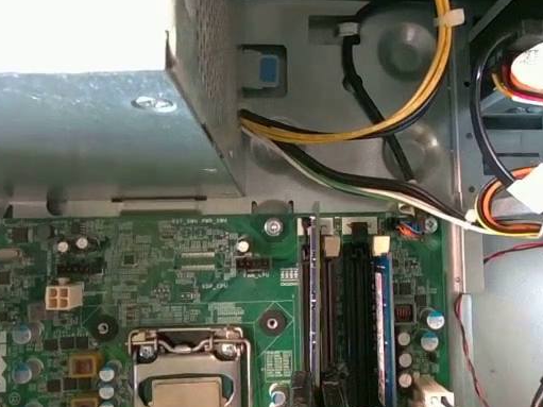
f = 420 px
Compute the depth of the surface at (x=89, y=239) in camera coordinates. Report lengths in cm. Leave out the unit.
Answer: 18.4
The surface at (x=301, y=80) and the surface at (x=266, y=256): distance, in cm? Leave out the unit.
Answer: 8.8
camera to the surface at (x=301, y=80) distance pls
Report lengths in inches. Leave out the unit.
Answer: 8.2
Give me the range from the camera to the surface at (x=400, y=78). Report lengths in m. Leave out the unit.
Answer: 0.210
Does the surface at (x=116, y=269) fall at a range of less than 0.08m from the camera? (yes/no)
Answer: No.
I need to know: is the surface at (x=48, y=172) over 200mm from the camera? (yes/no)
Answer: No.
